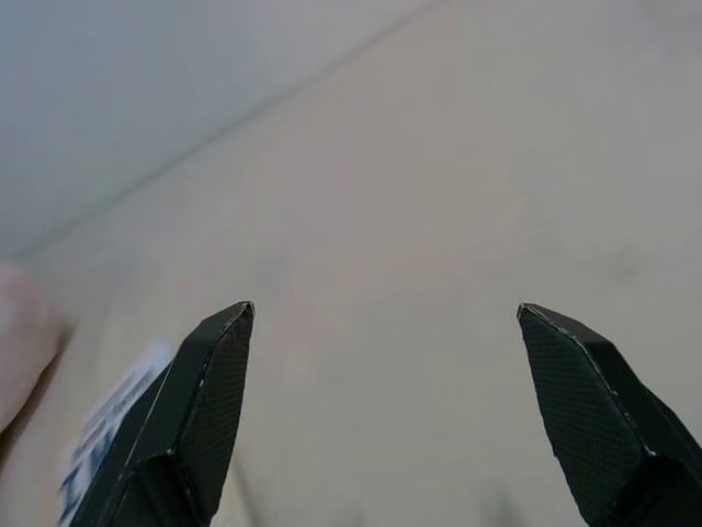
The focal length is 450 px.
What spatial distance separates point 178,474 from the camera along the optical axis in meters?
0.066

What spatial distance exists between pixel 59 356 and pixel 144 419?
60.3 cm

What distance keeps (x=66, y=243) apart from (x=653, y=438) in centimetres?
103.5

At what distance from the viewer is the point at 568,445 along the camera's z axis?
0.284 ft

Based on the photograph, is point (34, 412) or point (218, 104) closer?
point (34, 412)

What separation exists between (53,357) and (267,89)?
0.619 m

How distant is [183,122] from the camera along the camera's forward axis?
2.912ft

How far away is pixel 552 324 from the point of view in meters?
0.094

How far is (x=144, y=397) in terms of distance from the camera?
7.2cm

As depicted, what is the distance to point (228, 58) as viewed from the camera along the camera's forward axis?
859 millimetres

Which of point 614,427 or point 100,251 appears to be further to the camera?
point 100,251

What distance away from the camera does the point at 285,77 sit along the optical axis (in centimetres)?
90.1

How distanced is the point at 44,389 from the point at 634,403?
0.613m

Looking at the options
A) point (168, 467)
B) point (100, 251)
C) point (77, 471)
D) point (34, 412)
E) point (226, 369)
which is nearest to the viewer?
point (168, 467)

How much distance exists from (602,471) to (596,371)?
0.016m

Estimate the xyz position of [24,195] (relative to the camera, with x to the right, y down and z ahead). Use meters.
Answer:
(-0.638, -0.122, 0.870)

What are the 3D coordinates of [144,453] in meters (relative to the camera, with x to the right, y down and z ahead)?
(-0.029, 0.028, 0.063)

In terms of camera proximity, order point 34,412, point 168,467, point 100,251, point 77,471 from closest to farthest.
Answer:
point 168,467
point 77,471
point 34,412
point 100,251

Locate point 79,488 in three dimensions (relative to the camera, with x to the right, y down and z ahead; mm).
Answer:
(-215, 182, 353)

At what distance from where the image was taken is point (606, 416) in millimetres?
73

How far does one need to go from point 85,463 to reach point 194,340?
1.240 feet

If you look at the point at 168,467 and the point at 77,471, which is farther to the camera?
the point at 77,471

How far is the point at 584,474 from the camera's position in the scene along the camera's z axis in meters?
0.080
